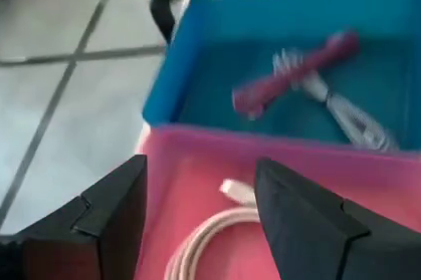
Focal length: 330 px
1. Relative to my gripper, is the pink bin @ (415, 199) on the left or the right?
right
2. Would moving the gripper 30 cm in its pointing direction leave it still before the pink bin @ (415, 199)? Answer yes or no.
No.
